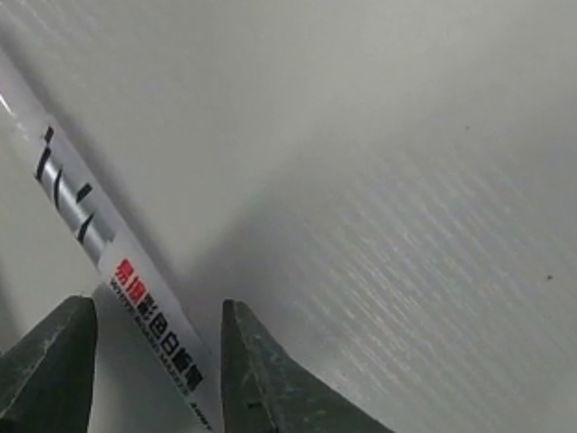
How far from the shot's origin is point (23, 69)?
5.52 inches

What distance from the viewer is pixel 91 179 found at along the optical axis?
0.142m

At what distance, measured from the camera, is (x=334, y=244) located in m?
0.158

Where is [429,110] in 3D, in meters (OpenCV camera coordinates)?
(0.029, -0.022, 0.159)

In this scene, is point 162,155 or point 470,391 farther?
point 470,391

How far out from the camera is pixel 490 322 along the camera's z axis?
16.8 centimetres

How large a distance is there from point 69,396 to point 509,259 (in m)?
0.109

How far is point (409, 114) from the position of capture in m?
0.158

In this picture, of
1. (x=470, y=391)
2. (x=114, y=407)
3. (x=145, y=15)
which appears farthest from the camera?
(x=470, y=391)

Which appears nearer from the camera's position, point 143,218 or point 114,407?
point 114,407

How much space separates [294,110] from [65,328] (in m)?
0.067

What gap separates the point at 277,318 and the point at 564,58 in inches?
3.26

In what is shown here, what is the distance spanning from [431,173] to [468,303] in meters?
0.030

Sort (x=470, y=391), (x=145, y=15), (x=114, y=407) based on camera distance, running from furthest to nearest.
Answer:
(x=470, y=391) → (x=145, y=15) → (x=114, y=407)

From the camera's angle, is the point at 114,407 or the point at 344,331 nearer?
the point at 114,407

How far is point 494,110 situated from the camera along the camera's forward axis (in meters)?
0.162

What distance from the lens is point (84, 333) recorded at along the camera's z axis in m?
0.121

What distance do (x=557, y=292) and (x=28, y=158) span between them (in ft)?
0.388

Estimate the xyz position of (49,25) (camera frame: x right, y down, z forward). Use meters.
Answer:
(-0.048, -0.038, 0.140)

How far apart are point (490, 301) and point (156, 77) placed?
88 millimetres

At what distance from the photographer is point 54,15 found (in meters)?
0.141

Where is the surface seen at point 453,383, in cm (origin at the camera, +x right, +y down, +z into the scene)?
(3.6, 3.7, 16.7)

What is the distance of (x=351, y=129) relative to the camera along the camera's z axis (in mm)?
156
